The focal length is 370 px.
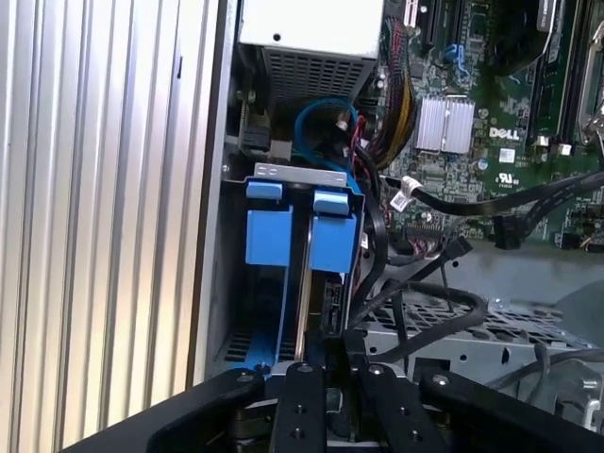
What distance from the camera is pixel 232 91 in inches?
6.75

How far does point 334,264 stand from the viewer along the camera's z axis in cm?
18.0

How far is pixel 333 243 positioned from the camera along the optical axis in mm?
179

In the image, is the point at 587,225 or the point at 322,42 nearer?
the point at 322,42

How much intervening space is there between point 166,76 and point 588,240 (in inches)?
15.49

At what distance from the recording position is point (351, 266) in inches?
7.23

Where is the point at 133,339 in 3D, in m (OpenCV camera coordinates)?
(-0.155, 0.100, 0.339)

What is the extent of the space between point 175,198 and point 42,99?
0.459 feet

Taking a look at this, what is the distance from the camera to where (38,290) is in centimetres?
33.1

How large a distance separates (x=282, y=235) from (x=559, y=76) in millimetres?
265

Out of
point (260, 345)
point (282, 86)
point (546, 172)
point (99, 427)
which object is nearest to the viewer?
point (282, 86)

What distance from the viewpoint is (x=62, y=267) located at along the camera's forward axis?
33.0 cm

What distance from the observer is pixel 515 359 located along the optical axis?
244 millimetres

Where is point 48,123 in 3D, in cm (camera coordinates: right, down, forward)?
(-22.1, -9.3, 32.0)

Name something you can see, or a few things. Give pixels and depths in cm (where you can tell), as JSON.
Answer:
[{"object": "motherboard", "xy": [486, 156], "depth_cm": 31.3}, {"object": "black disk wire connector", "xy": [330, 302]}, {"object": "perforated grey metal cage", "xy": [511, 323], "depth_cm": 29.7}]

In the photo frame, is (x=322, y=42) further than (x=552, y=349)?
No

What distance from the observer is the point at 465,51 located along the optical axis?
304 millimetres

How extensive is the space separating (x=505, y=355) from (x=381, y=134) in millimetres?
168
